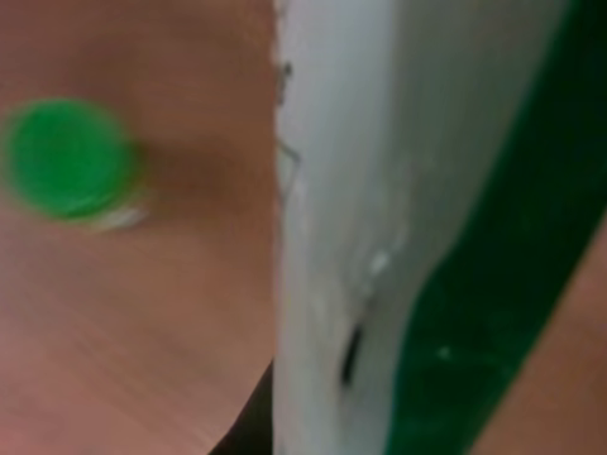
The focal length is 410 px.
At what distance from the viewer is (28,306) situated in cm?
28.7

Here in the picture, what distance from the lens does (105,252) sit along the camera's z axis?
0.301m

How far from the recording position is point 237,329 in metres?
0.313

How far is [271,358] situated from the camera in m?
0.315

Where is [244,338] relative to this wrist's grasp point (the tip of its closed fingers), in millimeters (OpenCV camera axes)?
(-45, 50, 218)

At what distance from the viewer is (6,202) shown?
292mm

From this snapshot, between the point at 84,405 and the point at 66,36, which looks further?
the point at 66,36

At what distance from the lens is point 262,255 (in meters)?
0.324

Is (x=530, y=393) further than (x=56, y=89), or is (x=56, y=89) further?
(x=530, y=393)

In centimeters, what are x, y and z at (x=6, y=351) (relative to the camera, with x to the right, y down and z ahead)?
(-20.3, 8.5, 28.1)

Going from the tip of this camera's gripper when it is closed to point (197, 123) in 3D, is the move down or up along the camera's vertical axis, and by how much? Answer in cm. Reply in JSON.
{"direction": "up", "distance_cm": 11.8}

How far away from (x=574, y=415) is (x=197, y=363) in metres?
0.333

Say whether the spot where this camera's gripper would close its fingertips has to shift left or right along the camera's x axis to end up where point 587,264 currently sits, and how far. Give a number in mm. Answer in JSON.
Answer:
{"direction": "right", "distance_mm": 270}

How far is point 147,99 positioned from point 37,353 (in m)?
0.202

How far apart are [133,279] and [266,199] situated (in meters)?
0.117

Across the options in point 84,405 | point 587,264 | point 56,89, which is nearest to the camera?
point 84,405

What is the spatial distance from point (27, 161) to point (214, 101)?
0.493 feet

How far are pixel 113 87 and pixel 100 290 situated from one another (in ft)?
0.509

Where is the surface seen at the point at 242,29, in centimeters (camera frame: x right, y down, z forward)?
(-5.2, -16.7, 34.5)

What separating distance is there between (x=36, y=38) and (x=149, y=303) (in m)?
0.220

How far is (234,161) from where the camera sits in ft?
1.080

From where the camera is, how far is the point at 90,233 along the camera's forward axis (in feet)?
0.987

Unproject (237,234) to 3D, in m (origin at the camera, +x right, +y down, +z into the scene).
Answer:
(-0.052, 0.005, 0.322)

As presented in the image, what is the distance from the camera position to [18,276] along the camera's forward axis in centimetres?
28.8

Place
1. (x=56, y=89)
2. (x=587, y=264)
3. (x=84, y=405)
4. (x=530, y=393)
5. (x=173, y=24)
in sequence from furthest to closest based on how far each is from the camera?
(x=587, y=264) → (x=530, y=393) → (x=173, y=24) → (x=56, y=89) → (x=84, y=405)

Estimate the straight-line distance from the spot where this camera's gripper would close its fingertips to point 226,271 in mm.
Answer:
230

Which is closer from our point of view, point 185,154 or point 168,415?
point 168,415
